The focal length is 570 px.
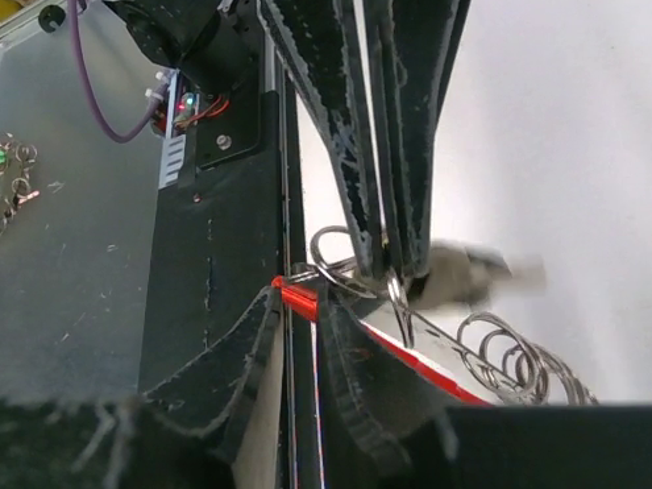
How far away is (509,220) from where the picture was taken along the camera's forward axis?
369mm

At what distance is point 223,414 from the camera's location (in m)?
0.069

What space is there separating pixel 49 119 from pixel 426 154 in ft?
2.262

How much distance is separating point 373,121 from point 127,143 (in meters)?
0.535

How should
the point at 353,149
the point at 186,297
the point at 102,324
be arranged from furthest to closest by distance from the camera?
the point at 102,324 → the point at 186,297 → the point at 353,149

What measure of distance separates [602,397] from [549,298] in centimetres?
6.0

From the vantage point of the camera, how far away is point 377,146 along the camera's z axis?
10.4 cm

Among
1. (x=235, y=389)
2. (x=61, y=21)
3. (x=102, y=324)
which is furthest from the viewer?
(x=61, y=21)

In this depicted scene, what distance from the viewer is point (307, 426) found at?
0.377 metres

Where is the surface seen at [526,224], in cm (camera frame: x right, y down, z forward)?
(12.6, -1.3, 36.3)

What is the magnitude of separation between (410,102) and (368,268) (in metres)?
0.036

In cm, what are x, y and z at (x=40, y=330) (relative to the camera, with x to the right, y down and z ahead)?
(-27.2, 8.1, 53.1)

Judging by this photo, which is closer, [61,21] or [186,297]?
[186,297]

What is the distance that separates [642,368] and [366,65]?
10.93 inches

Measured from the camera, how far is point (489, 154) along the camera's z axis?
0.394 metres

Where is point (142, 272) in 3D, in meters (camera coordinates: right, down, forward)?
(-0.163, 0.024, 0.499)

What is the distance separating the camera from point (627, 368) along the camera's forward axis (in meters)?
0.307

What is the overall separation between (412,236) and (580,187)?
282 millimetres

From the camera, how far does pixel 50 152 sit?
64.5 centimetres

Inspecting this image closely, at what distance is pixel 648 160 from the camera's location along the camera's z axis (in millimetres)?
346

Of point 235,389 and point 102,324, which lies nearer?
point 235,389

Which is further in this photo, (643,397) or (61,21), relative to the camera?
(61,21)

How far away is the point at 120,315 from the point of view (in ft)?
1.608
